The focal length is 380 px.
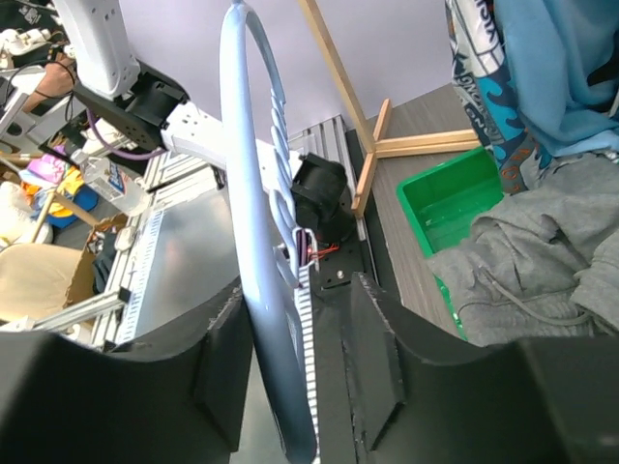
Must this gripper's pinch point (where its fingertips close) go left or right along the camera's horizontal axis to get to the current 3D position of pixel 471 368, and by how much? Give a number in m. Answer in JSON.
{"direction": "right", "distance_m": 0.022}

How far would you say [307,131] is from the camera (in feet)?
2.753

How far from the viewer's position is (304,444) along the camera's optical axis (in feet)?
0.363

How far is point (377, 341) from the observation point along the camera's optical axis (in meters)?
0.086

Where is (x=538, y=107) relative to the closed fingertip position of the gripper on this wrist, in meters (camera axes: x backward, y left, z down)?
(-0.210, -0.221, -0.137)

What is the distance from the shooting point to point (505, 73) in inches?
12.91

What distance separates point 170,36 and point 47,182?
2930 millimetres

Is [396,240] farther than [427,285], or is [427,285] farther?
[396,240]

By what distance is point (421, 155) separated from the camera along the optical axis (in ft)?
2.112

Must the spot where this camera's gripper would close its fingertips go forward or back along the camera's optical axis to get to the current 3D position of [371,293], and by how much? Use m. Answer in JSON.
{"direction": "back", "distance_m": 0.037}

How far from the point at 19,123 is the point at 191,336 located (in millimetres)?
782

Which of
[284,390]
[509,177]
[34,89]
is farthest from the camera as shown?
[34,89]

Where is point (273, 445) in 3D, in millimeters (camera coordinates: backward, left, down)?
(-473, 48, 269)

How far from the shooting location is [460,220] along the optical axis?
534mm

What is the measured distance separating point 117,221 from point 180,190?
22.67 inches

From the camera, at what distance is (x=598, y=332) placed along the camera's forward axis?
374 mm

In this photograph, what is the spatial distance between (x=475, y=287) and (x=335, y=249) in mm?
249

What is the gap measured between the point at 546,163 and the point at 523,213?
4.46 inches

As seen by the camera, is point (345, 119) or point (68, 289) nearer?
point (345, 119)

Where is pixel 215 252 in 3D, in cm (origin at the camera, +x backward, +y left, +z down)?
(-74.1, 18.7, 4.1)

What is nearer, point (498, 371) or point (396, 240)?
point (498, 371)

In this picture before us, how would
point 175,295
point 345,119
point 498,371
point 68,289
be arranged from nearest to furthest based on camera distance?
point 498,371
point 175,295
point 345,119
point 68,289

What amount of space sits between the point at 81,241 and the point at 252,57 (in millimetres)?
2682

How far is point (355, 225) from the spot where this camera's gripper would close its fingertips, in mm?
462

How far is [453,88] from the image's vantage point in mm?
709

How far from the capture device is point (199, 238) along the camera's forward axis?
791 millimetres

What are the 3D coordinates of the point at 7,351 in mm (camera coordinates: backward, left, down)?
(-33, 27, 10)
